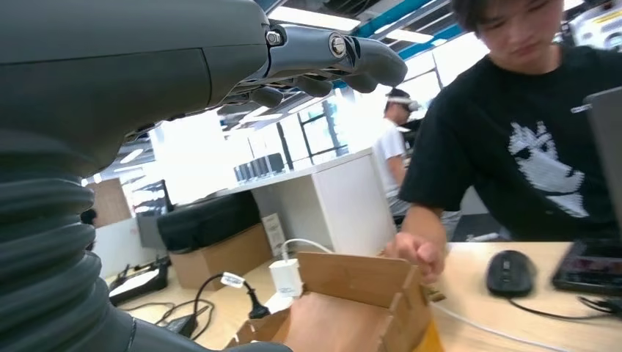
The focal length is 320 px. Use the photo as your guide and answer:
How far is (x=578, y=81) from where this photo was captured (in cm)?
55.5

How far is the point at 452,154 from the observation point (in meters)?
0.661

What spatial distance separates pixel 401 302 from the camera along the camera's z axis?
0.297 m

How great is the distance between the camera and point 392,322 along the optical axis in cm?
28.3

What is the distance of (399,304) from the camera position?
294 millimetres
